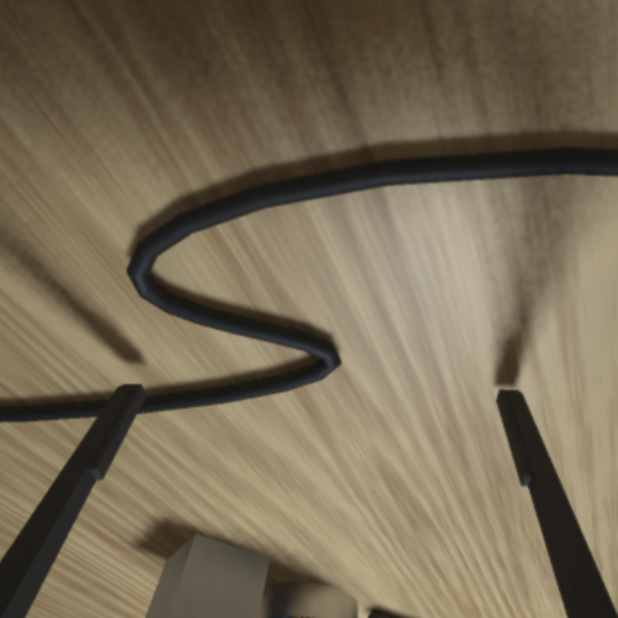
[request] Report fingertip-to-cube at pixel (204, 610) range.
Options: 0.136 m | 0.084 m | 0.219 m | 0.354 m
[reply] 0.136 m
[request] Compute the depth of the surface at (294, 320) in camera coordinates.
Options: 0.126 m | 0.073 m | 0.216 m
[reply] 0.126 m
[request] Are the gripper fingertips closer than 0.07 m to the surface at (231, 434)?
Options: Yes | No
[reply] Yes
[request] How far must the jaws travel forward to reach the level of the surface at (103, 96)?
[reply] 0.005 m
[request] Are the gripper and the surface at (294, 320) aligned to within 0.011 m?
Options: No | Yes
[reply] No
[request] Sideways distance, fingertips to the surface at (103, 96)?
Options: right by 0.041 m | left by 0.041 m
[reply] left by 0.041 m
